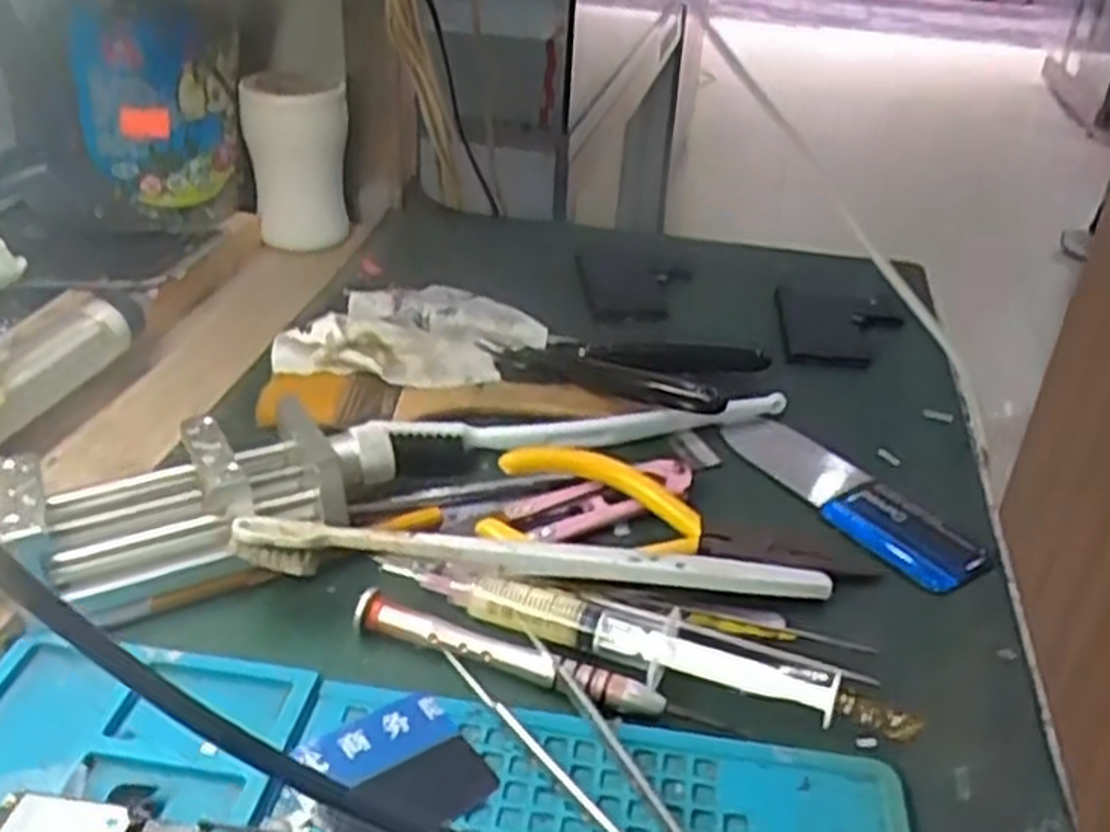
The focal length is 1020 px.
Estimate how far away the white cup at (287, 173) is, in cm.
55.7
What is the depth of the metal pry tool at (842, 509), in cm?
37.5
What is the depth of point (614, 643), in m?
0.30
